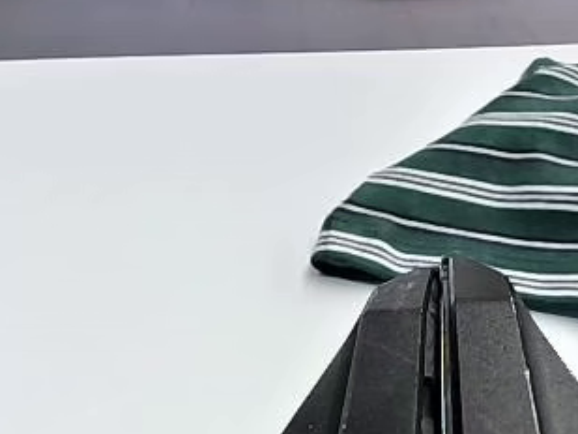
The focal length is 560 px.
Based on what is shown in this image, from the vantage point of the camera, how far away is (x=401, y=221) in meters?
0.237

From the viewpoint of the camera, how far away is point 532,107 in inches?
11.36

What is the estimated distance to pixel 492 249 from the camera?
0.717ft

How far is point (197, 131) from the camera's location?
327 mm

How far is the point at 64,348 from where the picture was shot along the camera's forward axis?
0.219m

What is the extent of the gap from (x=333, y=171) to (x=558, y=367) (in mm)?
231

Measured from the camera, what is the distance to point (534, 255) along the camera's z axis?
0.213 metres

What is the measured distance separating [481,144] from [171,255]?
0.150 meters

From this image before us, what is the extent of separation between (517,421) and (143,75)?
0.361 metres

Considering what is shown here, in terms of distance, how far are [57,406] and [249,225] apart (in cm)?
10.4

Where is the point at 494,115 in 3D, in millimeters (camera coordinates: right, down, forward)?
(108, -54, 288)

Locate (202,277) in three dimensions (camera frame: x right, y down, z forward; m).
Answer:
(-0.034, 0.025, 0.240)

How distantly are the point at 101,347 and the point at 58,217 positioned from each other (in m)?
0.086

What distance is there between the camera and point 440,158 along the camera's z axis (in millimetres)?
263

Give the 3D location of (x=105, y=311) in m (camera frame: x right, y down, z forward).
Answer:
(-0.068, 0.037, 0.232)

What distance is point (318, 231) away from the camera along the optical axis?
256 millimetres

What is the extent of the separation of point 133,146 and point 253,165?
0.218ft

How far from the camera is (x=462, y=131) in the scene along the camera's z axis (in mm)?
274
